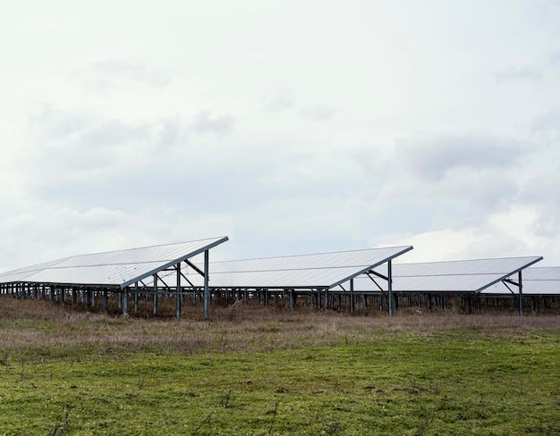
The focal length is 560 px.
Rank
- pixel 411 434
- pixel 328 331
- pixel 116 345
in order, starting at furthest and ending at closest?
pixel 328 331, pixel 116 345, pixel 411 434

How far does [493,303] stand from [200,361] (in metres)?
51.3

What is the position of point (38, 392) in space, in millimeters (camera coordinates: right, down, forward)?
(-4471, 3231, 10367)

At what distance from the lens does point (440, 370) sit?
14.2 metres

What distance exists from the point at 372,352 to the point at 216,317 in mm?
14161

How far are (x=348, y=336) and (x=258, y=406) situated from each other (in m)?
11.0

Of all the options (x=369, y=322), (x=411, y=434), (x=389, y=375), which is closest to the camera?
(x=411, y=434)

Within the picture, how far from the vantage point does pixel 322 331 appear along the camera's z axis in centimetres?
2223

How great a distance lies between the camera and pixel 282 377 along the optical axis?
12.6 metres

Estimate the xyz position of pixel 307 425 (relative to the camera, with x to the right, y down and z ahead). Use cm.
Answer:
(44, 332, 897)

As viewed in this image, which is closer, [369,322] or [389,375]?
[389,375]

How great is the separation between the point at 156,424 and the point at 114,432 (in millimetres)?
667

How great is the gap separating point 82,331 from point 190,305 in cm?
2664

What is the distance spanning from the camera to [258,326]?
78.9ft

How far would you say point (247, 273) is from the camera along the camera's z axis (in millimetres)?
47562

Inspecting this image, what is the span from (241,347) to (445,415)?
27.5 feet

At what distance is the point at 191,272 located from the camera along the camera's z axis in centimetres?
5906

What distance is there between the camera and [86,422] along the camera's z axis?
8859mm

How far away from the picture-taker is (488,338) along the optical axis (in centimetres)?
2144

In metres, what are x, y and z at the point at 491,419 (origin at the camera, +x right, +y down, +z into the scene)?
(3.71, 3.54, 9.84)

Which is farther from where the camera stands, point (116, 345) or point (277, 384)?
point (116, 345)

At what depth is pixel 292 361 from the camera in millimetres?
14922

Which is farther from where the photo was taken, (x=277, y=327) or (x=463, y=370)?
(x=277, y=327)
